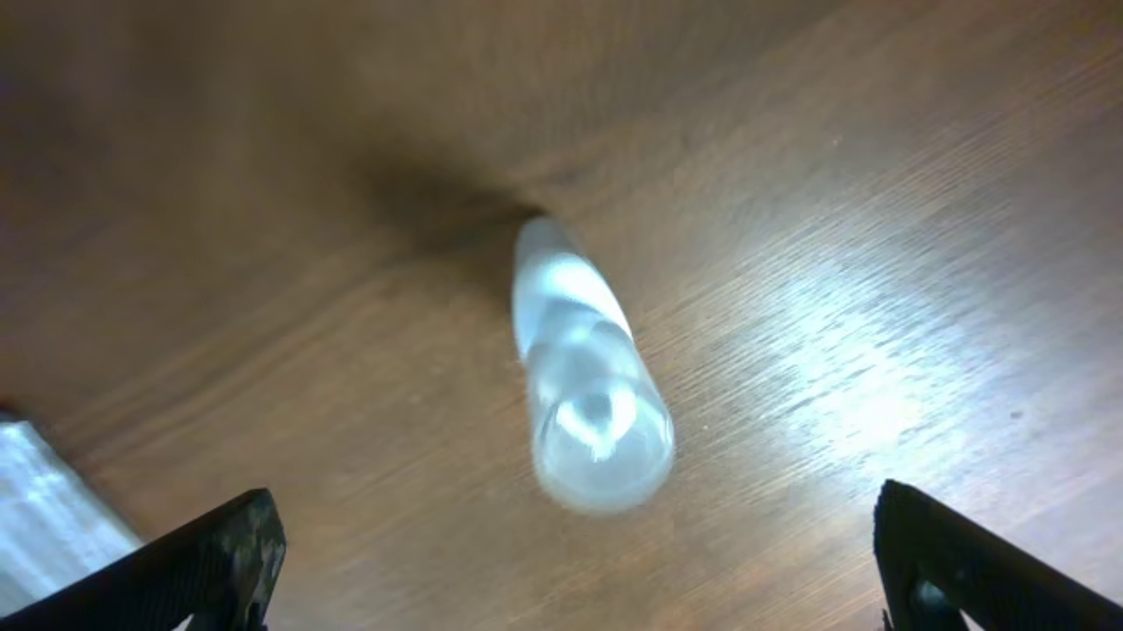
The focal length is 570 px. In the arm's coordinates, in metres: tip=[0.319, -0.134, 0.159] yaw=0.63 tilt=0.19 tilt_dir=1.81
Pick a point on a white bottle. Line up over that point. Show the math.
White bottle: at (602, 430)
Spot straight below the gripper: (546, 440)
Gap right in the image ~ 0.013 m
Gap up in the image ~ 0.002 m
Image right, in the arm's axes = (cos(yaw), sin(yaw)) = (cos(0.63), sin(0.63)) = (0.808, 0.589)
Image up, in the arm's axes = (-sin(yaw), cos(yaw)) = (-0.589, 0.808)
Move = gap right * image right + gap up * image up = 0.013 * (0.808, 0.589) + 0.002 * (-0.589, 0.808) = (0.009, 0.009) m
Target = tip + move = (0.319, -0.134) + (0.009, 0.009) = (0.328, -0.125) m
Distance to move = sqrt(0.009**2 + 0.009**2) = 0.013 m
Lined up to begin with (within 0.02 m)? 0.013 < 0.02, so yes
